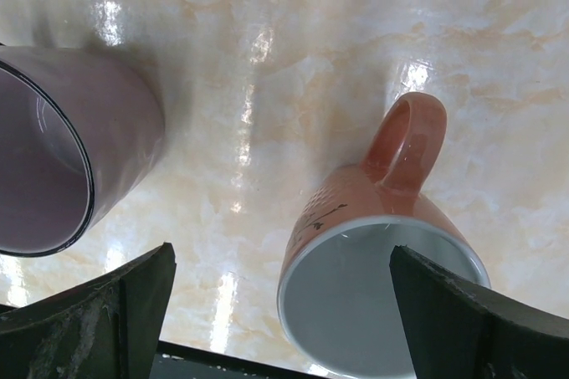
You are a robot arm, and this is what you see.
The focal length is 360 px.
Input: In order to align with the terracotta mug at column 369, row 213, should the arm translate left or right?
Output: right
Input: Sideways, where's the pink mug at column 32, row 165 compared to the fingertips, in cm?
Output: left by 15
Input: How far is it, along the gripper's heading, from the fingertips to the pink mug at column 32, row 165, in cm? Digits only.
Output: 7
